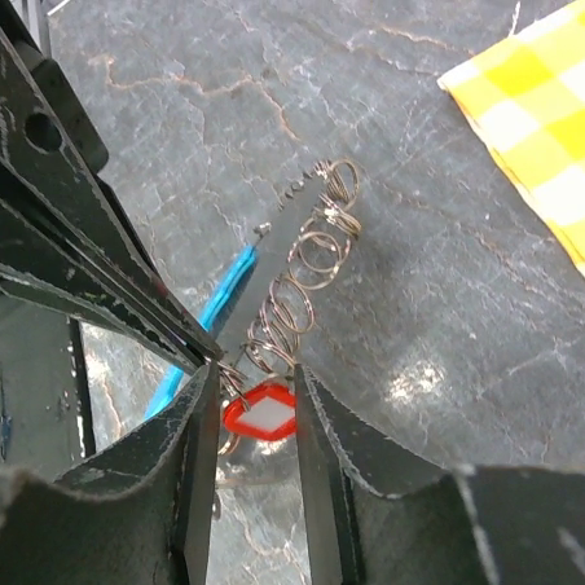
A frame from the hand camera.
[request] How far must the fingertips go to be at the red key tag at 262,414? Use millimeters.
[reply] It's 29 mm.
